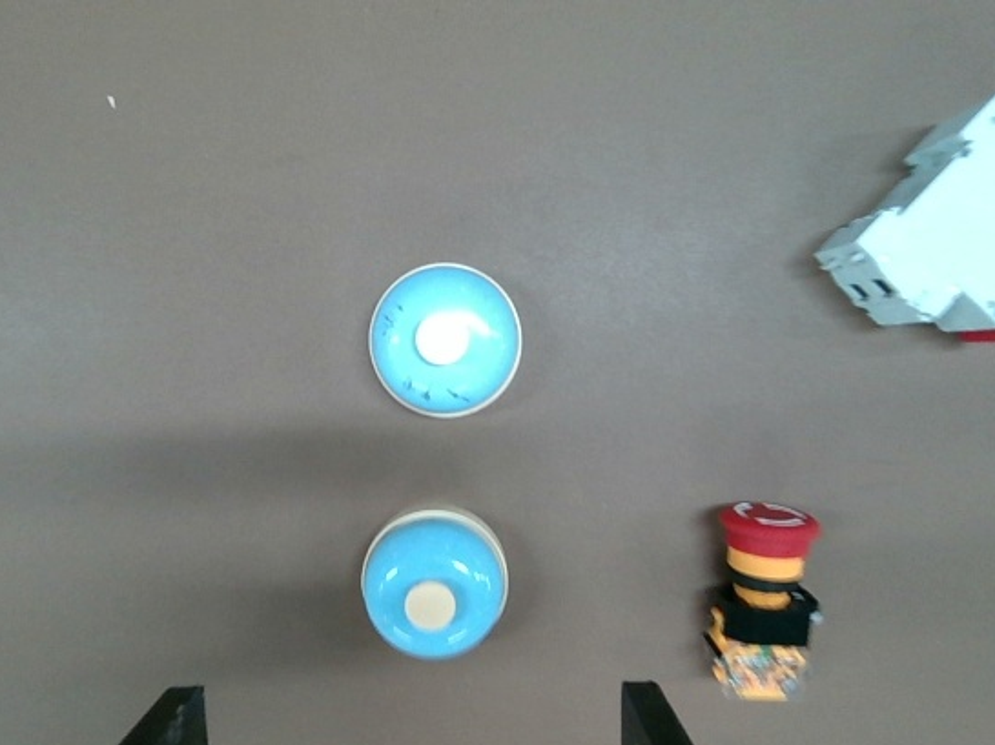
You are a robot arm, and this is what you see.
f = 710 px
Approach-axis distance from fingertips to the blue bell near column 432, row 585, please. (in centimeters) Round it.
11 cm

